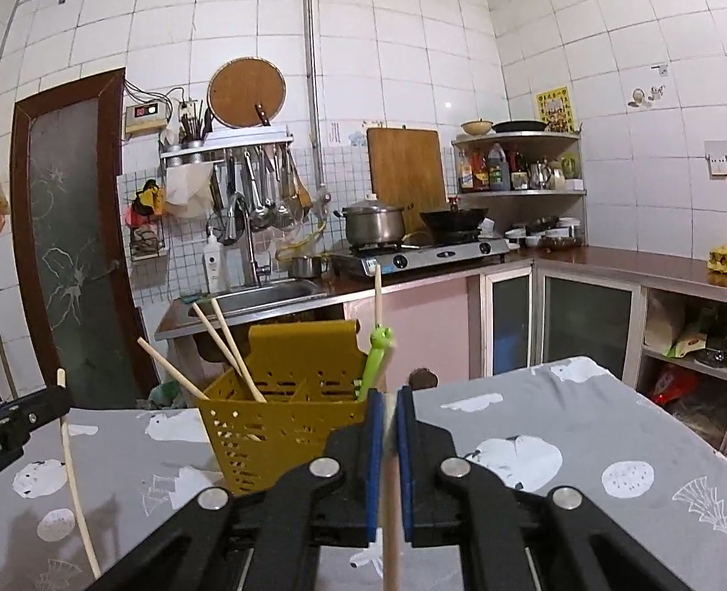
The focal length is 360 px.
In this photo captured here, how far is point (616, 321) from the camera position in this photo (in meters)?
1.154

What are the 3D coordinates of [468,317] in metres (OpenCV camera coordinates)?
(0.440, 0.091, 1.484)

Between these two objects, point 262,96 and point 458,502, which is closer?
point 458,502

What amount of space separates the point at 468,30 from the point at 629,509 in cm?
257.2

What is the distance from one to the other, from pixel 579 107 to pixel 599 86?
192 mm

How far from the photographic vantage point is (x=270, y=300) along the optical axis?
1.254 meters

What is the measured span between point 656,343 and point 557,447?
3.767 feet

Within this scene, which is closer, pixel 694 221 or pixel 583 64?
pixel 694 221

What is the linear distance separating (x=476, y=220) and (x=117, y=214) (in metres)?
1.613

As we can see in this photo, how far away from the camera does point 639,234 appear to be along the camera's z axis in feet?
4.739

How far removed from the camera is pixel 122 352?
1414mm

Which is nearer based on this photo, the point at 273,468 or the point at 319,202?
the point at 273,468

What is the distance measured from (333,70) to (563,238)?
1457 millimetres

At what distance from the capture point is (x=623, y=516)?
0.204 metres

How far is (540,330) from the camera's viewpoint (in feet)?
5.023

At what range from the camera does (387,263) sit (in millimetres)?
1295

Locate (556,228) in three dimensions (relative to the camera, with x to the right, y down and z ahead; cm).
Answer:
(102.4, -36.4, 171.2)

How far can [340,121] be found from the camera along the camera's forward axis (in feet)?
5.398

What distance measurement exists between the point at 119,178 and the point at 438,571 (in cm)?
172.4

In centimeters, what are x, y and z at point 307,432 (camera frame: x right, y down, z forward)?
(-4.3, 10.2, 25.7)

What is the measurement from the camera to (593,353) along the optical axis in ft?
4.224

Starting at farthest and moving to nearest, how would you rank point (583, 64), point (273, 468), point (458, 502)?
point (583, 64) > point (273, 468) > point (458, 502)

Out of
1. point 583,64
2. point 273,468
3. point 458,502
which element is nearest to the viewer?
point 458,502
